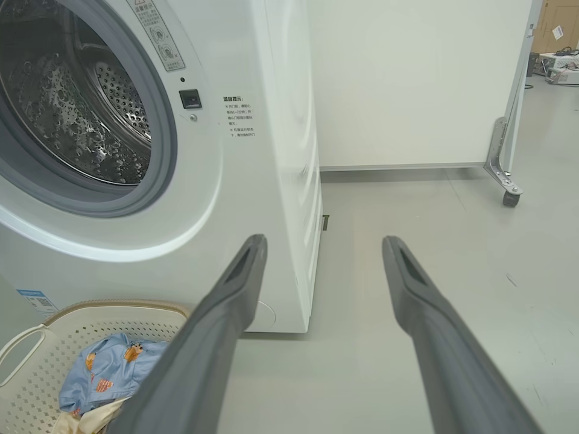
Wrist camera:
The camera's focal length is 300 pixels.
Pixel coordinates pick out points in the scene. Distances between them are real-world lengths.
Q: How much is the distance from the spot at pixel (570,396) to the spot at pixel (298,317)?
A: About 44.8 centimetres.
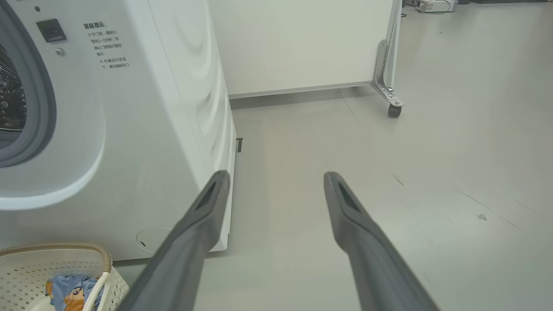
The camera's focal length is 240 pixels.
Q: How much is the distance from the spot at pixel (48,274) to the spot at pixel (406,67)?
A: About 147.9 centimetres.
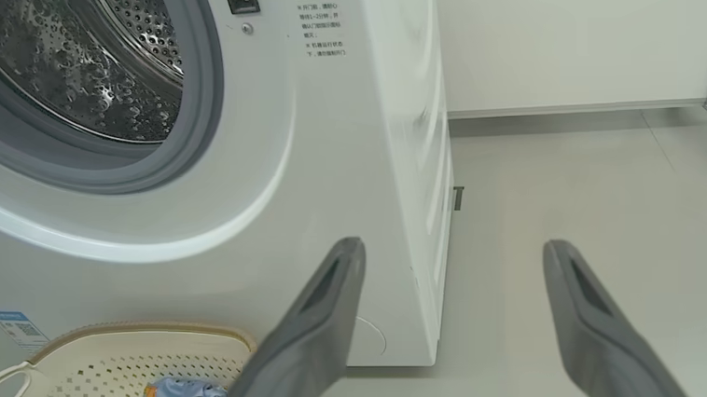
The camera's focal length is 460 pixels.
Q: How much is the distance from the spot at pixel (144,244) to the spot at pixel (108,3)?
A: About 38.1 centimetres.
